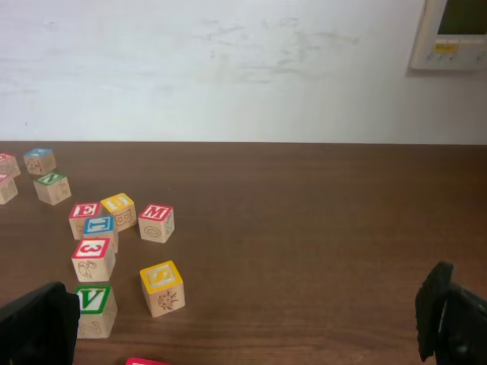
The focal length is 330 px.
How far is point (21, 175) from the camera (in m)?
0.503
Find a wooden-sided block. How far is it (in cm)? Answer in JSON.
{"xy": [98, 309], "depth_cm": 25.9}
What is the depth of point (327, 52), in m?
0.551
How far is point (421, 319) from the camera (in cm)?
9.1
